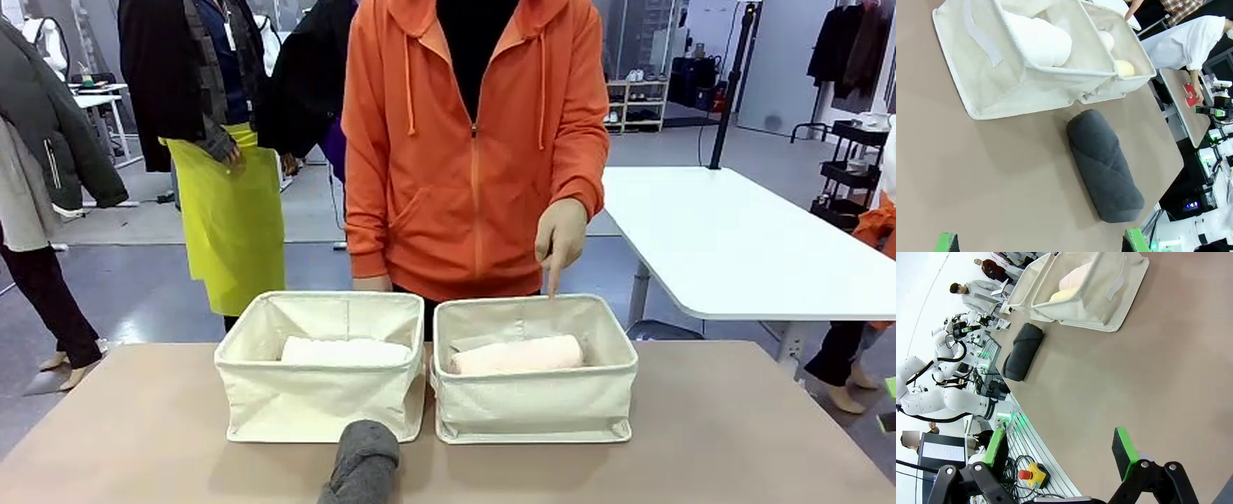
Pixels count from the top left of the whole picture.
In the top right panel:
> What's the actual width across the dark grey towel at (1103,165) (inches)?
It measures about 3.5 inches.
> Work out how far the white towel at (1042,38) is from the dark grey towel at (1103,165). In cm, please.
Around 25.3 centimetres.
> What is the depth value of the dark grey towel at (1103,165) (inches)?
The dark grey towel at (1103,165) sits about 20.2 inches away.
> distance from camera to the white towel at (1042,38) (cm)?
Around 49.8 centimetres.
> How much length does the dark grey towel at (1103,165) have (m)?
0.215 metres or so.
